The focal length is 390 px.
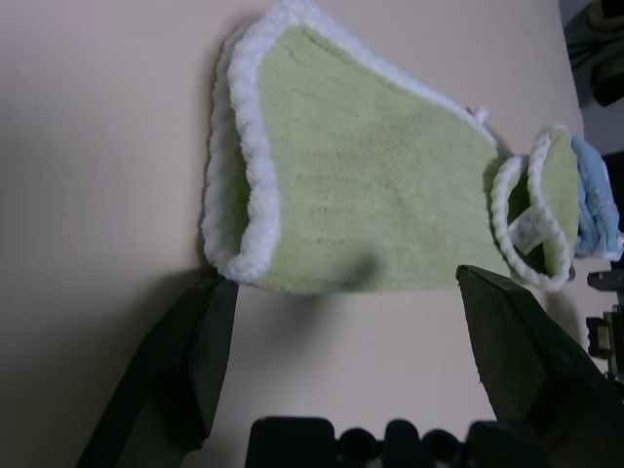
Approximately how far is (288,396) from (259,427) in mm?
95

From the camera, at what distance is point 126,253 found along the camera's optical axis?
119 mm

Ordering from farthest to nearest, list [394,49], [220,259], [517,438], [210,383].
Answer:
1. [394,49]
2. [220,259]
3. [210,383]
4. [517,438]

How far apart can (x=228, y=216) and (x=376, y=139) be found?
0.10 metres

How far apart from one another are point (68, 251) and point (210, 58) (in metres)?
0.09

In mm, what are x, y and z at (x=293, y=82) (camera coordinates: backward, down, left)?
(-152, -61, 7)

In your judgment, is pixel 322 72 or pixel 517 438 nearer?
pixel 517 438

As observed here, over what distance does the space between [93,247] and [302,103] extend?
94 millimetres

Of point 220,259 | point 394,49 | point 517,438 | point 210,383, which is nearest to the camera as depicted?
point 517,438

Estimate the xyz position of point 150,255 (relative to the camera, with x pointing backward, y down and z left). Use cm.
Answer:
(-12.4, 0.6, 5.2)

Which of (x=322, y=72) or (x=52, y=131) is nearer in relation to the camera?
(x=52, y=131)

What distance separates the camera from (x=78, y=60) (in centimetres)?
11.8

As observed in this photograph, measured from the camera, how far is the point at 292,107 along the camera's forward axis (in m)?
0.15

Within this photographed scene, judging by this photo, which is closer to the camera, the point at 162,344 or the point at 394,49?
the point at 162,344

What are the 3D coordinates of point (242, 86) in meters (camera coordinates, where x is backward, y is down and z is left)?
(-0.121, -0.047, 0.022)

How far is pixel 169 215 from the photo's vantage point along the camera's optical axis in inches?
5.13

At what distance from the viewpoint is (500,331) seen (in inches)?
3.78

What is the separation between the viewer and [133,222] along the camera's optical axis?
122 millimetres

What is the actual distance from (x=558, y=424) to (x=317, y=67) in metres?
0.14

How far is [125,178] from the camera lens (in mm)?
123

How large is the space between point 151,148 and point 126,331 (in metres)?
0.06

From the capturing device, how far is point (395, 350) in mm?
211

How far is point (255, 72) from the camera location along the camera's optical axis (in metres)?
0.13
